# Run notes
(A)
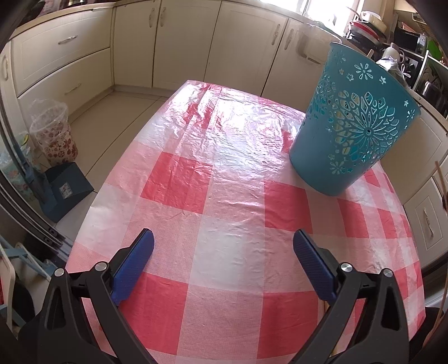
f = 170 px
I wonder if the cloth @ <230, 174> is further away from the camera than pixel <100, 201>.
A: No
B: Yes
B

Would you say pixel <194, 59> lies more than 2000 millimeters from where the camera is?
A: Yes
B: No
B

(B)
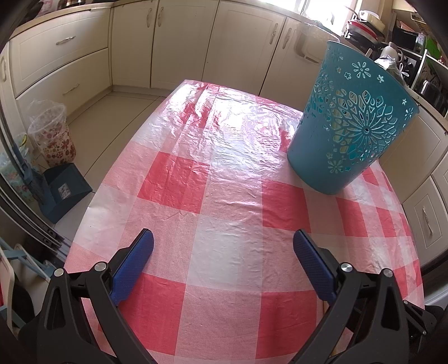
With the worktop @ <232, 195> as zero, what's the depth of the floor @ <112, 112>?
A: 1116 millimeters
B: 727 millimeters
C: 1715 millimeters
B

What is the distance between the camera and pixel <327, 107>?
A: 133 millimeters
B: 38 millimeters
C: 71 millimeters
A

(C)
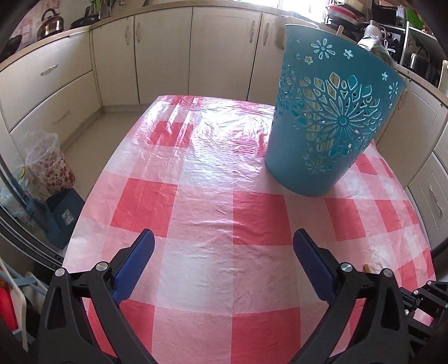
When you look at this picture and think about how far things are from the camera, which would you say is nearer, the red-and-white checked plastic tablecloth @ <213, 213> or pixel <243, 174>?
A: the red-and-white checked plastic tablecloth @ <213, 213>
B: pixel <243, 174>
A

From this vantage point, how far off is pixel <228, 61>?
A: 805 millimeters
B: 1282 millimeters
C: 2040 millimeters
A

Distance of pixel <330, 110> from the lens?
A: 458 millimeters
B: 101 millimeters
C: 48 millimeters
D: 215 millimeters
B

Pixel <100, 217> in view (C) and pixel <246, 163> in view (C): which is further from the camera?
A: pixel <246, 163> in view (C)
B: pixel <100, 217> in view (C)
A

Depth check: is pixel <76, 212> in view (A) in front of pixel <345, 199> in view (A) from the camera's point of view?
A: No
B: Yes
A

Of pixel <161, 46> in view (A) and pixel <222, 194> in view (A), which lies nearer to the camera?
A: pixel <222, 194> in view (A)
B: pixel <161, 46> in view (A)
A

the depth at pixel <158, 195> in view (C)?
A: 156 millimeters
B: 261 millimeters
A

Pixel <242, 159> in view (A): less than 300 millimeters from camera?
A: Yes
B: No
A

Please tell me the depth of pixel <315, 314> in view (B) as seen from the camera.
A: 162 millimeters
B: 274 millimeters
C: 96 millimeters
C

